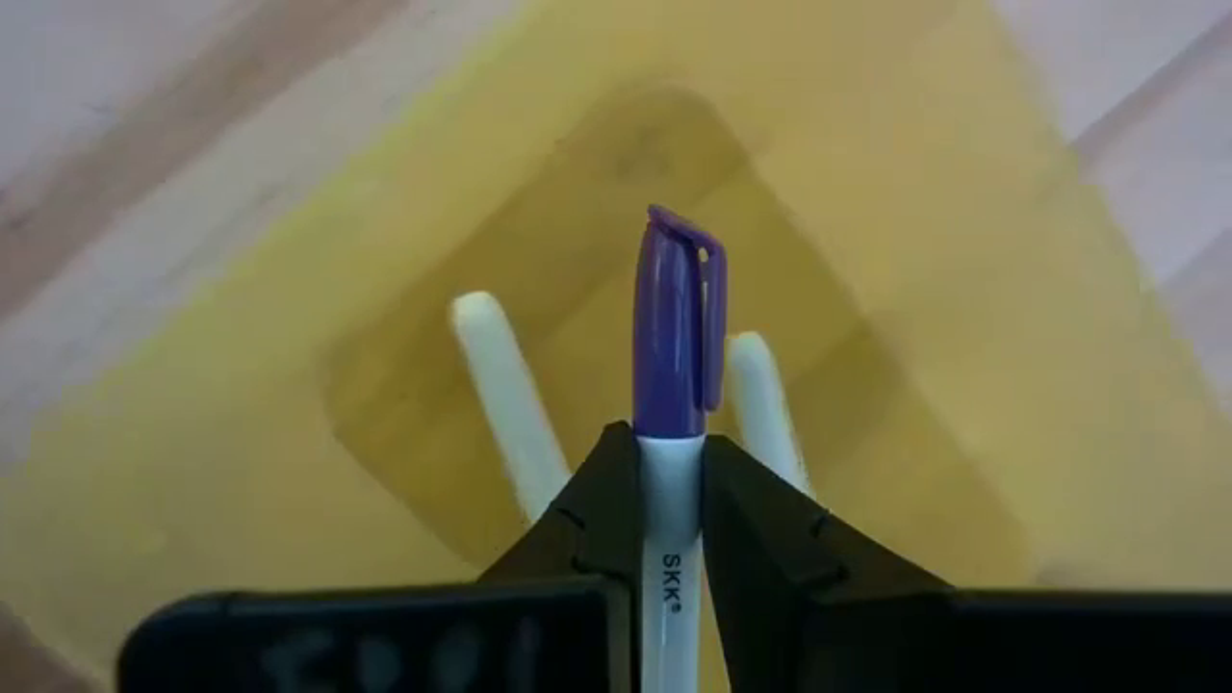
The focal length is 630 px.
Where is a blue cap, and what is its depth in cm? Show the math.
Pixel: (682, 282)
Endpoints: (679, 218), (679, 437)
Size in the image = 437 - 218 = 219 px
Actual size ≈ 3.6 cm
Distance = focal length * actual size / size in the image = 630 * 3.6 / 219 = 10.4 cm
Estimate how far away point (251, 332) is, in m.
0.131
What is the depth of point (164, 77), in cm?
12.1
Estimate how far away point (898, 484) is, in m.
0.157
